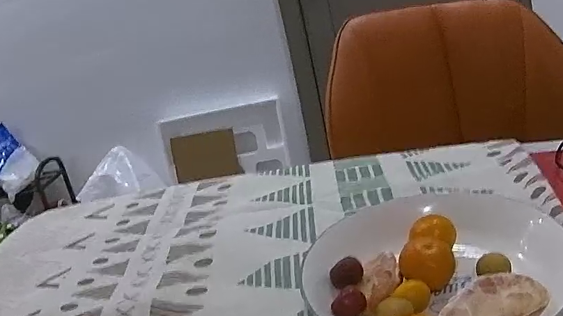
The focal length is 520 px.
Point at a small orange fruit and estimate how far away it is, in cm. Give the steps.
Location: (425, 258)
Opposite edges: (419, 280), (438, 239)
Size in pixels = √((438 − 419)² + (280 − 239)²) = 45 px
Real size ≈ 3.2 cm
Distance = focal length × real size / size in pixels = 520 × 3.2 / 45 = 37.0 cm
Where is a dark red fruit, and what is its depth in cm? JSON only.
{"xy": [348, 271], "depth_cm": 37.1}
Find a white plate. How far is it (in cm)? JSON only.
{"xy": [541, 249], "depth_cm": 33.8}
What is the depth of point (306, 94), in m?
1.770
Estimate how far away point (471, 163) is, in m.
0.546
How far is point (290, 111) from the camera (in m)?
1.810
